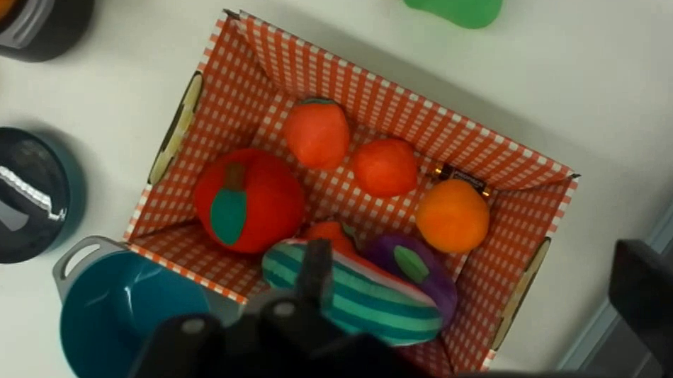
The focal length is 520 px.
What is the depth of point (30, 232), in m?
0.430
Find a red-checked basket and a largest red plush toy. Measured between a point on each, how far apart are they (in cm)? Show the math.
Red-checked basket: pixel (368, 86), depth ≈ 35.8 cm
Largest red plush toy: pixel (272, 199), depth ≈ 37.2 cm
Offset across the image ≈ 10.4 cm
Depth offset = 37.2 - 35.8 = 1.4 cm
Distance = √(offset across the image² + depth offset²) = √(10.4² + 1.4²) = 10.5 cm
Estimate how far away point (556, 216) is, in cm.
34.3
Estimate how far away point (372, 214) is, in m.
0.442
